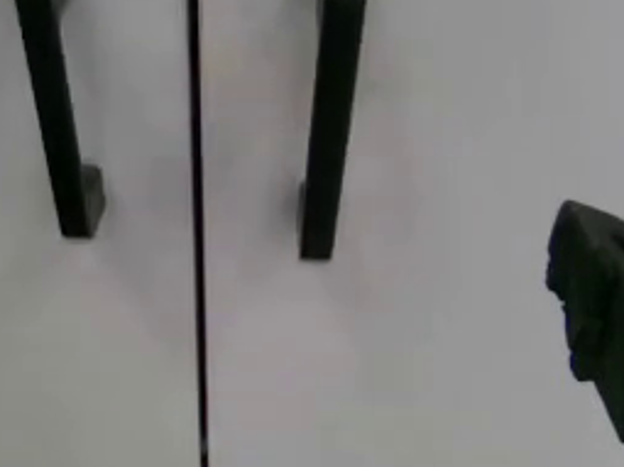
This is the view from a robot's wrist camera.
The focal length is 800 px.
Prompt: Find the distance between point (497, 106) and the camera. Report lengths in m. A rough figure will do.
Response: 0.27 m

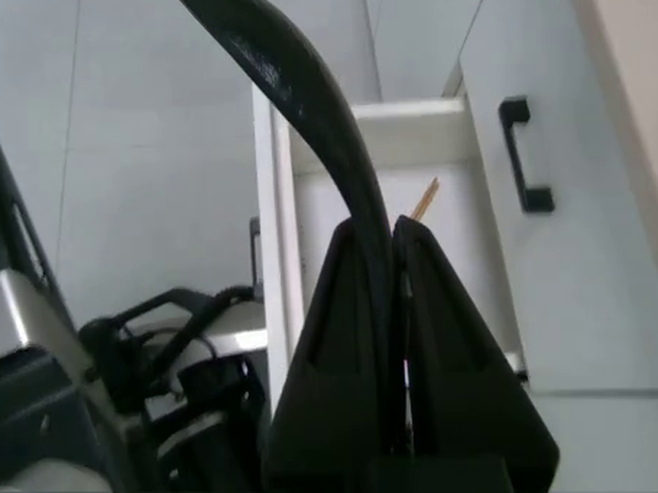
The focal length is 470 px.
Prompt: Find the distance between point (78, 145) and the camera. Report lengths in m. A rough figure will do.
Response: 1.14 m

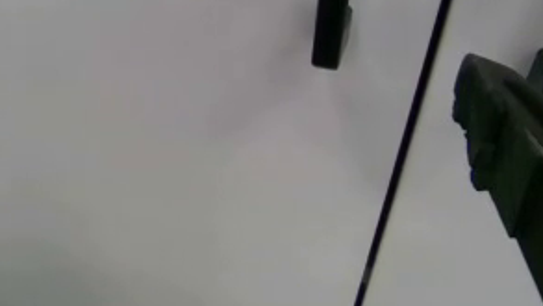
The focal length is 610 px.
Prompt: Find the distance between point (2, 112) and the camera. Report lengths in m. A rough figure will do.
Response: 0.35 m

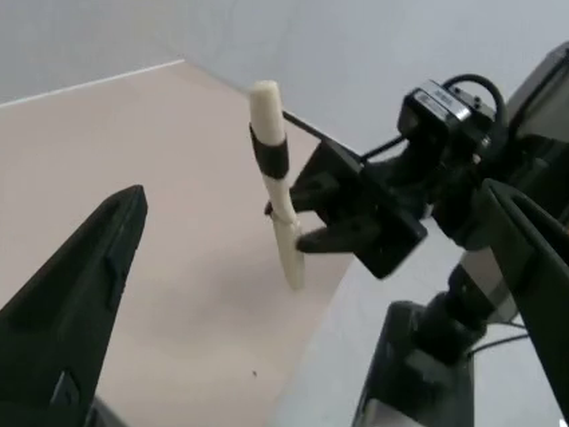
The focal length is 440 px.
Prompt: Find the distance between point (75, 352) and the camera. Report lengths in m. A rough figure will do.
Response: 0.08 m

